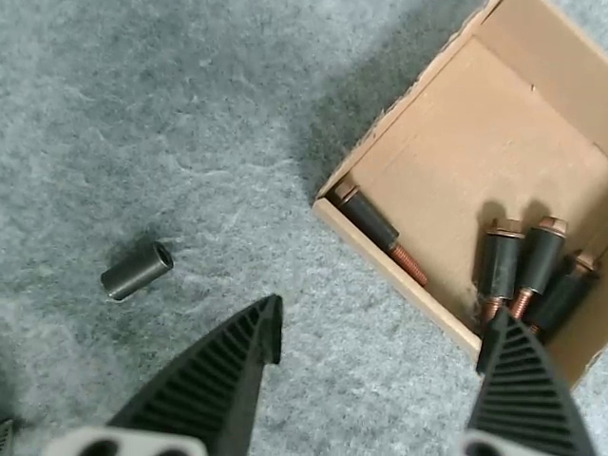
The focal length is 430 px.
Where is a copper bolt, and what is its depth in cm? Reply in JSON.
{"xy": [406, 258], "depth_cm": 24.1}
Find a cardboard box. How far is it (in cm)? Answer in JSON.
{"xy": [497, 133], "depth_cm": 25.2}
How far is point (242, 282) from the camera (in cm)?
24.3
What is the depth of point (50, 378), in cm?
23.6
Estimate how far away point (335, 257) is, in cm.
24.7
